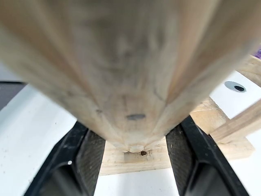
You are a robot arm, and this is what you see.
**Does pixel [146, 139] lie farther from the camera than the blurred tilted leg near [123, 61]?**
Yep.

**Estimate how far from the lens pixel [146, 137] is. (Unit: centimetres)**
7.3 centimetres.

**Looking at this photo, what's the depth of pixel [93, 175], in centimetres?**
6.7 centimetres.

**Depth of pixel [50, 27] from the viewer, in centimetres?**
3.3 centimetres.

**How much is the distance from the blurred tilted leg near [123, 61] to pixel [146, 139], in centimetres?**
5.0 centimetres.

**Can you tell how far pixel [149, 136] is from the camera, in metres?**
0.072 metres.

